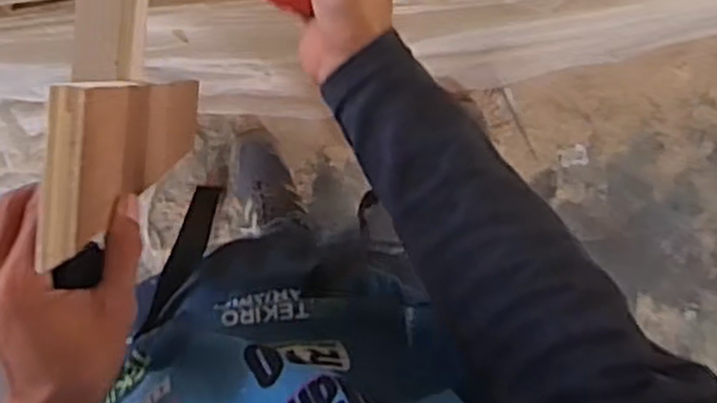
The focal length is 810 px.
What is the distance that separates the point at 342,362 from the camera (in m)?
0.514

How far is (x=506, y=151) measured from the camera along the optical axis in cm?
142.1

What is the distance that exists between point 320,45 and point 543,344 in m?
0.203

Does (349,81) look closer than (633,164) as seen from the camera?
Yes

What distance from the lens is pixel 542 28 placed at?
137.4 cm

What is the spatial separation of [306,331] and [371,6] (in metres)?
0.209

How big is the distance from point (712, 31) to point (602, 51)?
0.162 meters

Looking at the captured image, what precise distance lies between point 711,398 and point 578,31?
1.001 meters

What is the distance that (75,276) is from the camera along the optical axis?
1.406 feet

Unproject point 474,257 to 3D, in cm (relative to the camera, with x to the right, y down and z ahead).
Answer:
(6.1, 2.9, 46.7)

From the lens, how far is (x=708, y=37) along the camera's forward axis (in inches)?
54.21

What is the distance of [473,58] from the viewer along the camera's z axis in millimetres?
1413

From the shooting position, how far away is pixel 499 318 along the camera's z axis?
46.5 cm

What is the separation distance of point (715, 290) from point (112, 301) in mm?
1239

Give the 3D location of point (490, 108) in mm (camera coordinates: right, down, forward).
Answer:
(213, -158, 1394)

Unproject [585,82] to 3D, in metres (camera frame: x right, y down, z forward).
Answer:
(0.364, -0.200, 1.398)

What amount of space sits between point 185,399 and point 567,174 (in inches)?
42.26

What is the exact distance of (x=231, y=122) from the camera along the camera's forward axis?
4.560ft

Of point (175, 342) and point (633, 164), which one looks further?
point (633, 164)

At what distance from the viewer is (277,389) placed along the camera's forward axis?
45.1cm
